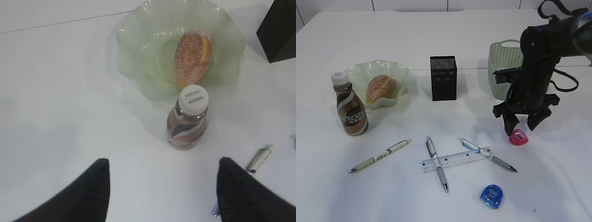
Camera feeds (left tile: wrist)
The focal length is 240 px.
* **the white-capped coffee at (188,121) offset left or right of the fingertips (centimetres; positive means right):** 3.1
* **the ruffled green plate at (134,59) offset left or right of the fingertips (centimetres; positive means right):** -4.8
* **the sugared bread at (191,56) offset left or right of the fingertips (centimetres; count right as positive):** 4.8
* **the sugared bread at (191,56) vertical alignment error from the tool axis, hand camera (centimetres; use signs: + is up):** 1.3
